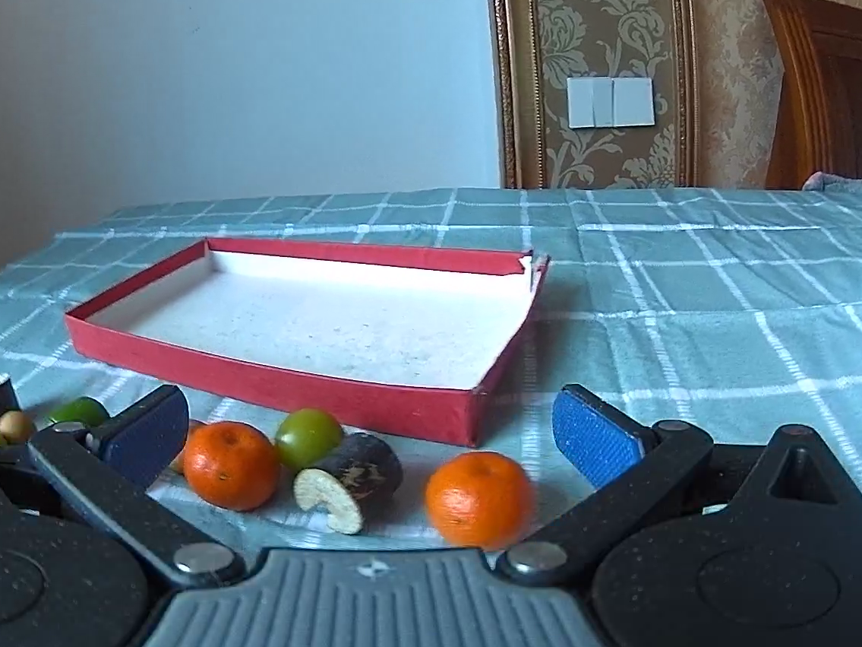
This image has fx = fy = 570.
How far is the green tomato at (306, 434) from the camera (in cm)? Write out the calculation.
Actual size ~ 3.2 cm
Edge pixels: (278, 454), (333, 417)
Apparent size = sqrt((333 - 278)**2 + (454 - 417)**2) = 66 px
Distance from the camera = focal length * actual size / apparent size = 570 * 3.2 / 66 = 27.6 cm
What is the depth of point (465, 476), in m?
0.21
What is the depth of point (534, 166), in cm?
96.9
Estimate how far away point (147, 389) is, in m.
0.36
